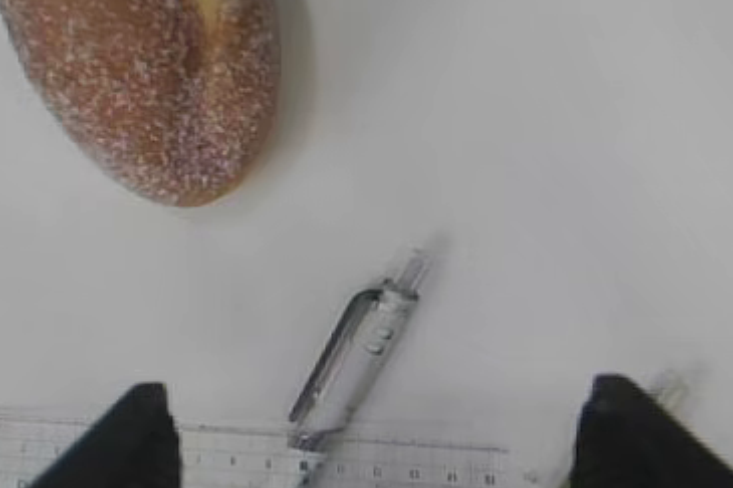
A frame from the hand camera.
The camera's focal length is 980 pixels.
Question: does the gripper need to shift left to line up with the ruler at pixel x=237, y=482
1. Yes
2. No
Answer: 1

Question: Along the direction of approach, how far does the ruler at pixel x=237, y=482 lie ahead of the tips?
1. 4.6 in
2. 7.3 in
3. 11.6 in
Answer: 1

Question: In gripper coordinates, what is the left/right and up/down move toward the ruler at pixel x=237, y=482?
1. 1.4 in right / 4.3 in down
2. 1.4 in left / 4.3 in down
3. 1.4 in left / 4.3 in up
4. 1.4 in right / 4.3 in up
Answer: 2

